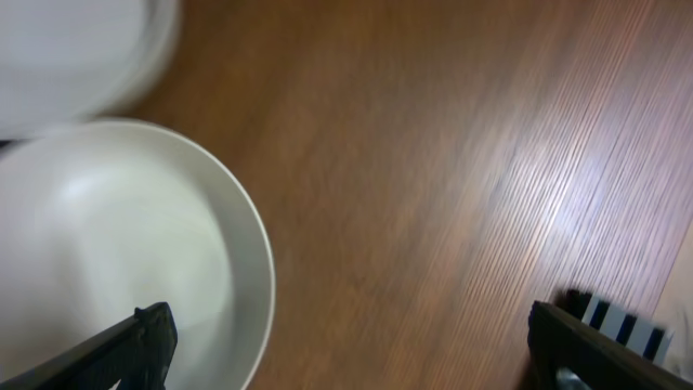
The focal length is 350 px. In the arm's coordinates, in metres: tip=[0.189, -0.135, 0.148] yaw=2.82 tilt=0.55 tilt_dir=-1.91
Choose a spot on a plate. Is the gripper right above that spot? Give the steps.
Plate: pixel (133, 231)
Spot straight below the gripper: (341, 268)
Gap right in the image ≈ -0.151 m
Gap up in the image ≈ 0.025 m
Image right, in the arm's axes = (cos(yaw), sin(yaw)) = (cos(2.82), sin(2.82)) = (-0.949, 0.316)
Image up, in the arm's axes = (-sin(yaw), cos(yaw)) = (-0.316, -0.949)
Move = gap right × image right + gap up × image up = -0.151 × (-0.949, 0.316) + 0.025 × (-0.316, -0.949) = (0.135, -0.071) m
New position = tip + move = (0.189, -0.135) + (0.135, -0.071) = (0.324, -0.206) m
Distance to move = √(0.135² + (-0.071)²) = 0.153 m
Lined up (within 0.02 m)? 0.153 ≥ 0.02, so no
